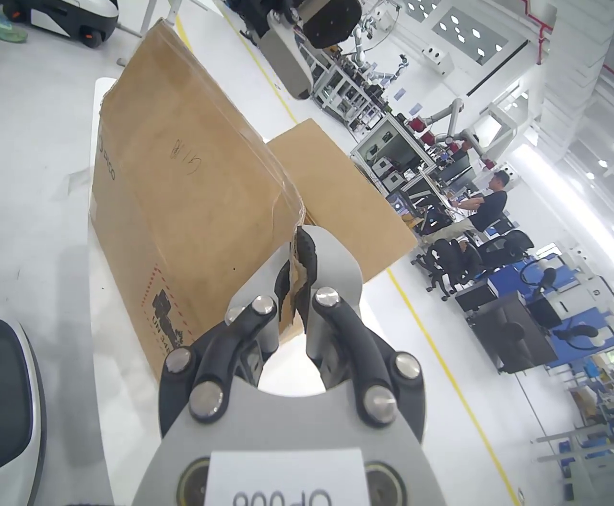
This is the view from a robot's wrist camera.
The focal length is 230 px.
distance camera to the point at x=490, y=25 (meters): 4.11
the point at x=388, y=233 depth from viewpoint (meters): 0.36
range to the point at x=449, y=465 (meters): 1.37
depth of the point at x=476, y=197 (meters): 3.10
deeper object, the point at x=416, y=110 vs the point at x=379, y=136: point at x=416, y=110
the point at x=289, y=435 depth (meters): 0.05
